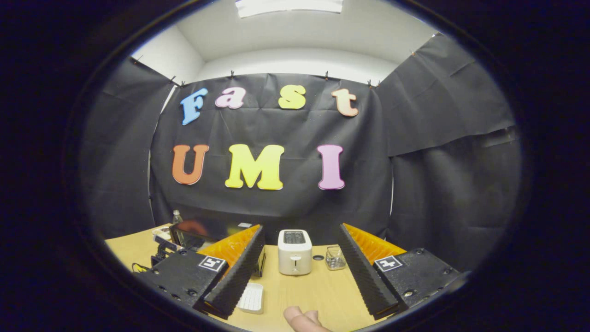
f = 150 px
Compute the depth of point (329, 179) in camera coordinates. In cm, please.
88.7

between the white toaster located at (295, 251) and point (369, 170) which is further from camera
point (369, 170)

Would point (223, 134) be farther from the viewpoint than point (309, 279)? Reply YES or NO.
YES

